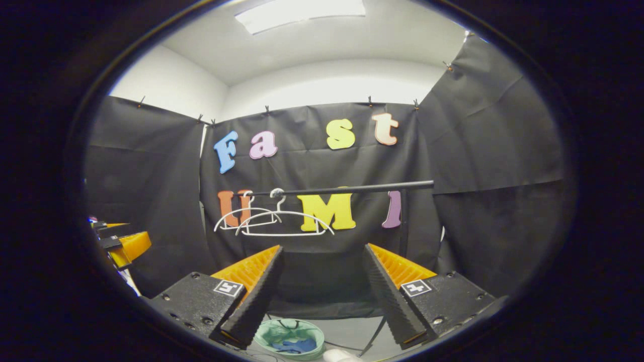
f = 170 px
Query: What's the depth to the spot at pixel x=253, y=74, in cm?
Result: 147.6cm.
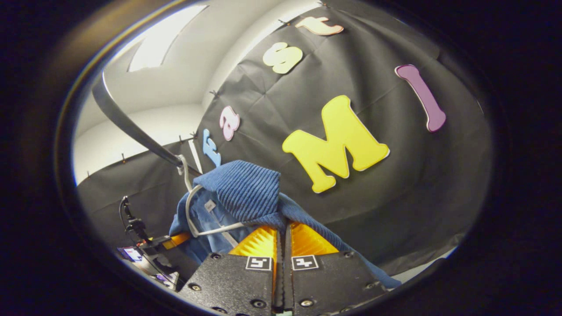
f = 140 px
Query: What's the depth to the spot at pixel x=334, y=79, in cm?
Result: 44.8cm.
